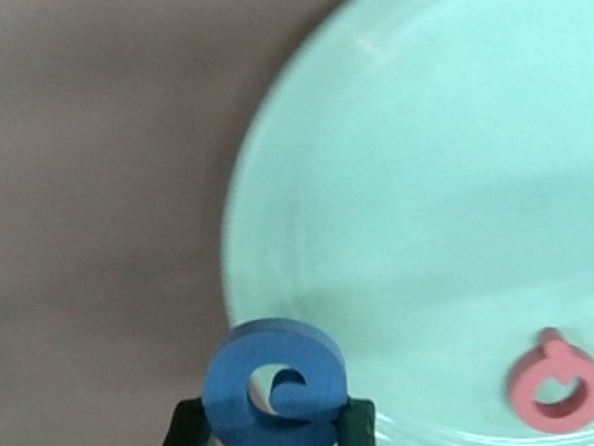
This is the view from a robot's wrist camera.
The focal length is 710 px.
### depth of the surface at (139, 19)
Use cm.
20.7cm.

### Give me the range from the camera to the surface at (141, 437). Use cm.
26.7cm.

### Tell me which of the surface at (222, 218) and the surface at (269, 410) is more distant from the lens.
The surface at (222, 218).

